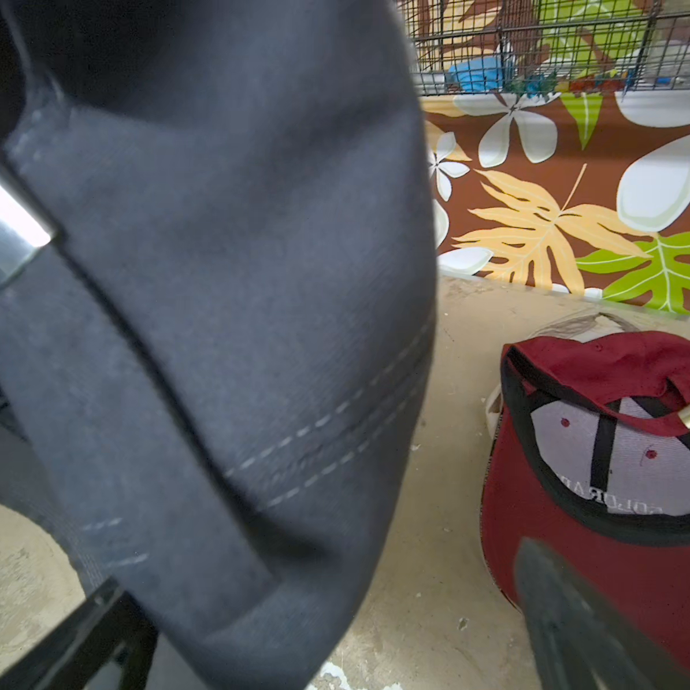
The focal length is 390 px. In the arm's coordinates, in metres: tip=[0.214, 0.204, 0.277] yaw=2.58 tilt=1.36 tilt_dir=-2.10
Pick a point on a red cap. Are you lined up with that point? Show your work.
Red cap: at (659, 453)
Going straight down, the gripper lands: below the image
Error right in the image ≈ 0.245 m
Error up in the image ≈ 0.170 m
Image right, in the arm's axes = (cos(yaw), sin(yaw)) = (cos(2.58), sin(2.58)) = (-0.846, 0.533)
Image up, in the arm's axes = (-sin(yaw), cos(yaw)) = (-0.533, -0.846)
Move = error right * image right + error up * image up = 0.245 * (-0.846, 0.533) + 0.170 * (-0.533, -0.846) = (-0.298, -0.013) m
Goal = tip + move = (0.214, 0.204) + (-0.298, -0.013) = (-0.084, 0.191) m
Distance to move = sqrt((-0.298)^2 + (-0.013)^2) = 0.298 m
Lined up (within 0.02 m)? 0.298 >= 0.02, so no
